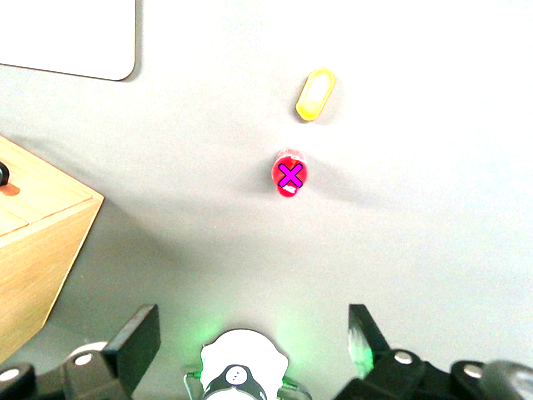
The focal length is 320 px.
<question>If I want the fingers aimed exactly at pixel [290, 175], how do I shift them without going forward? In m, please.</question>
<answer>0.033m right, then 0.052m up</answer>
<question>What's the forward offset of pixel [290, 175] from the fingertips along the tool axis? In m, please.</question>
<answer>around 0.259m</answer>
